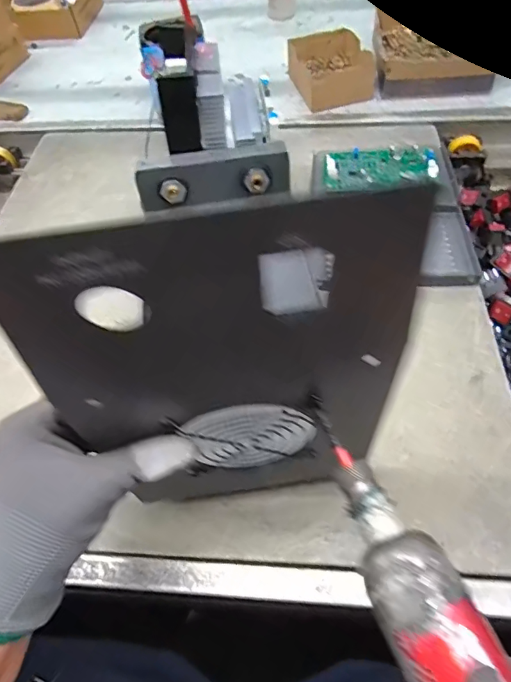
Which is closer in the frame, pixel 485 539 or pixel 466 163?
pixel 485 539

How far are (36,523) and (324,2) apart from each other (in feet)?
3.45

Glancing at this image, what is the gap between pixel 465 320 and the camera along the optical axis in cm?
47.8

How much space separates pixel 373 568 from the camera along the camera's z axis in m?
0.21

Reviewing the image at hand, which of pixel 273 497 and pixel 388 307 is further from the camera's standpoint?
pixel 388 307

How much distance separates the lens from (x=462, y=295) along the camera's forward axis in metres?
0.49

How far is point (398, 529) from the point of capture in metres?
0.21

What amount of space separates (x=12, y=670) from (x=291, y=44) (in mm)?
832

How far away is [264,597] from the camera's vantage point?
337 mm

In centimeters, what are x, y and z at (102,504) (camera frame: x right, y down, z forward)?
(-8.3, 8.8, 24.8)

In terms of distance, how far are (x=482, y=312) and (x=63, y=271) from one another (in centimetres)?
44.0

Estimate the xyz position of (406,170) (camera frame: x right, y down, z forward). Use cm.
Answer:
(18.4, -20.8, 56.1)

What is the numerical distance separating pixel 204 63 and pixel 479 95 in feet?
1.40

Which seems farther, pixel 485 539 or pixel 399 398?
pixel 399 398

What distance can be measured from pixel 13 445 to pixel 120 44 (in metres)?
0.88

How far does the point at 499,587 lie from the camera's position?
0.33m

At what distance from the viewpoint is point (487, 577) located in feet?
1.10

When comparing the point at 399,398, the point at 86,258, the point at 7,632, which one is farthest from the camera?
the point at 399,398

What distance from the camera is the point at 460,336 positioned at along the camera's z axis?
18.39 inches

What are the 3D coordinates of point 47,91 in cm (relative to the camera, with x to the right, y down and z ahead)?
(-35.9, -42.8, 79.2)

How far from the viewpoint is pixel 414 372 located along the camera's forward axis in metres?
0.44

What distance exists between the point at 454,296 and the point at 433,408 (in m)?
0.14

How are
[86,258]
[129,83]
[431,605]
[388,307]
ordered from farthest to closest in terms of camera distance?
[129,83] → [388,307] → [431,605] → [86,258]
